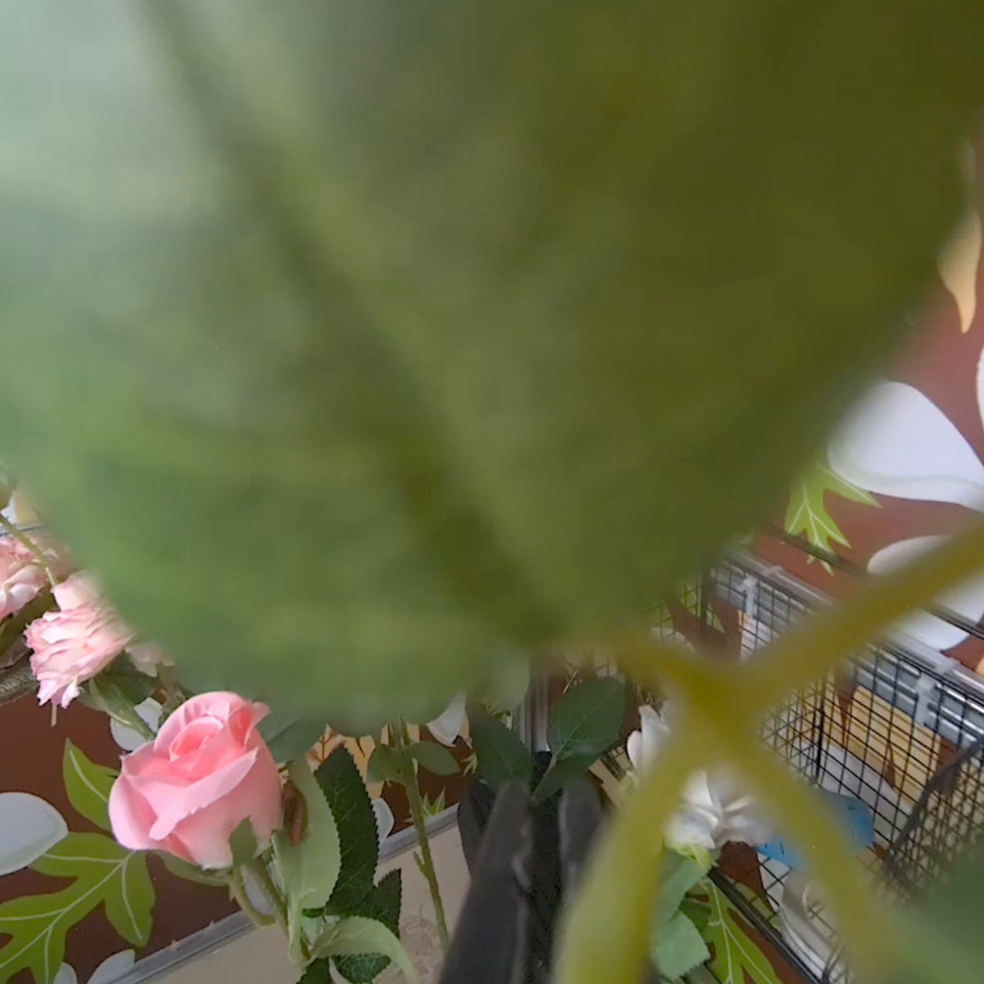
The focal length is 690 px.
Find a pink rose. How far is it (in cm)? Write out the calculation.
Position in the image: (200, 779)
Edge pixels: (126, 758), (280, 795)
Size in the image = √((280 − 126)² + (795 − 758)²) = 158 px
True size ≈ 5.6 cm
Distance = focal length × true size / size in the image = 690 × 5.6 / 158 = 24.5 cm
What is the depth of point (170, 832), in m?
0.238
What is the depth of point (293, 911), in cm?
28.8
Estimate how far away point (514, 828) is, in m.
0.082
